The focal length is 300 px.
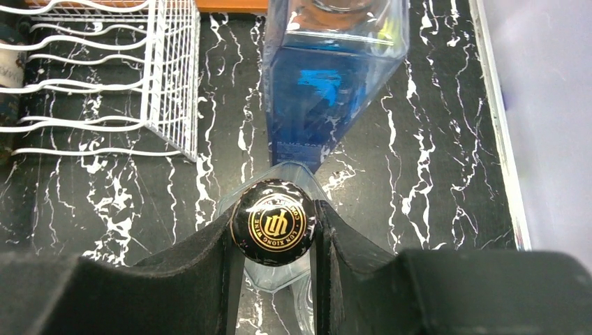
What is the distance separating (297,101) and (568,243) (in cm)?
41.1

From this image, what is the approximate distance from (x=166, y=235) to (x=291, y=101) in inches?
10.67

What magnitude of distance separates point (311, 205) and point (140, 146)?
32.6cm

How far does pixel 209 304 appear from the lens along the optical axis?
78mm

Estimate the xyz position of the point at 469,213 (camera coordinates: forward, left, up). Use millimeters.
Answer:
(391, -225, -56)

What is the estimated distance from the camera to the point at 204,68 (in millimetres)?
400

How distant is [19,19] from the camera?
0.36m

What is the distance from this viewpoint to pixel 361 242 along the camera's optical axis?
0.09 meters

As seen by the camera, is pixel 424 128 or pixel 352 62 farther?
pixel 424 128

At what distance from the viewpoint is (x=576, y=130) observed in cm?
35.3

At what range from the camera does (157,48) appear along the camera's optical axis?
258 mm

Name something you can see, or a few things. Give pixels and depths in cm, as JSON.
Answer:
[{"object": "black cap", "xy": [272, 222], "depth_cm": 11.2}]

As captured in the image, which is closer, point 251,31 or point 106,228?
point 106,228

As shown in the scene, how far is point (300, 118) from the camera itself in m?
0.19

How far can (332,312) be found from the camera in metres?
0.08

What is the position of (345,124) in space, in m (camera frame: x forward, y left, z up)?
(0.194, -0.032, 0.029)

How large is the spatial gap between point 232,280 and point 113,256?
314 mm
